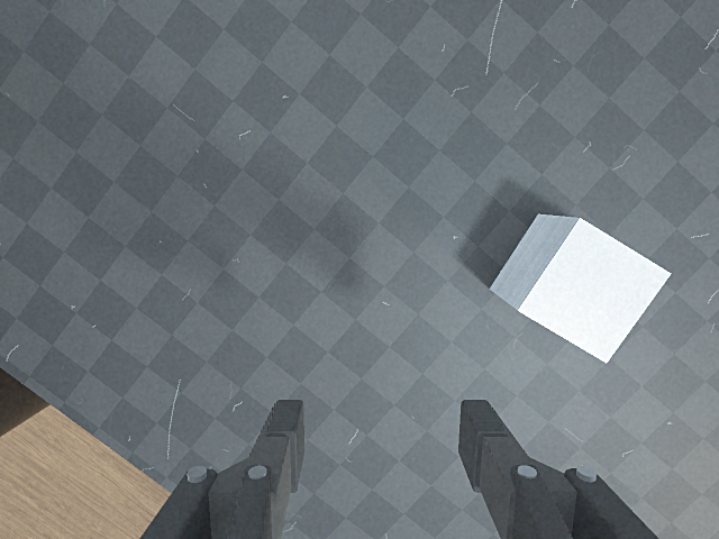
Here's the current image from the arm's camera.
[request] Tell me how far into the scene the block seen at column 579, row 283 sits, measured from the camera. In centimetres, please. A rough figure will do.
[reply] 20
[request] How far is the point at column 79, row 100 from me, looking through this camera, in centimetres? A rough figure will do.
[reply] 24
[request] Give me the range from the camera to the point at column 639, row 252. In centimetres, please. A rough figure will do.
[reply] 24
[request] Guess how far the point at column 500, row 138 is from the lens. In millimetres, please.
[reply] 234
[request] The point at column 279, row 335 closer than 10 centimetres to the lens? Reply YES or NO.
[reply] NO
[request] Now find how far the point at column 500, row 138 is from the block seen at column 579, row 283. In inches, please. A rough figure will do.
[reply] 3
